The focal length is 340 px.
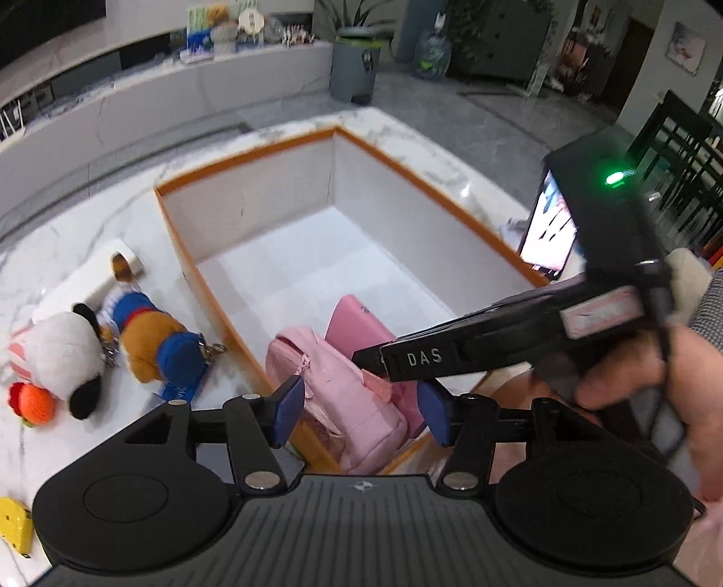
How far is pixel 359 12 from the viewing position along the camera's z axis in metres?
1.373

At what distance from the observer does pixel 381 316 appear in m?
0.335

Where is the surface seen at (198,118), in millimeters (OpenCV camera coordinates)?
(-809, -899, 1334)

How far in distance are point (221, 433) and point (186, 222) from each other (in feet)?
0.922

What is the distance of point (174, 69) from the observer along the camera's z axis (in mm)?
1067

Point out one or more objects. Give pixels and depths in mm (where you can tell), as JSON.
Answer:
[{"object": "marble table", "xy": [68, 235]}, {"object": "small pink backpack", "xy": [344, 398]}, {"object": "white plush dog", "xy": [63, 352]}, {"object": "lit phone", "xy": [549, 230], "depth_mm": 347}]

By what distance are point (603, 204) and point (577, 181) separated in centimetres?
1.3

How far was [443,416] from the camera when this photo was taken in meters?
0.104

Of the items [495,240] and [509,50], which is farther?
[509,50]

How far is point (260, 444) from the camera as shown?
0.241 feet

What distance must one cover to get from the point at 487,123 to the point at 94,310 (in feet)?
6.981

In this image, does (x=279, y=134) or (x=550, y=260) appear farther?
(x=279, y=134)

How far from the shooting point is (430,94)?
1912 mm

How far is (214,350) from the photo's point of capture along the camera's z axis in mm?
281

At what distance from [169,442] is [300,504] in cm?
4.0

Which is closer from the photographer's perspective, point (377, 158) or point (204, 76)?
point (377, 158)

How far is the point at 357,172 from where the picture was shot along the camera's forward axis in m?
0.347

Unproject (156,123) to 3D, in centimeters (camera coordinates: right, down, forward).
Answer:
(-97.3, -83.4, 119.8)
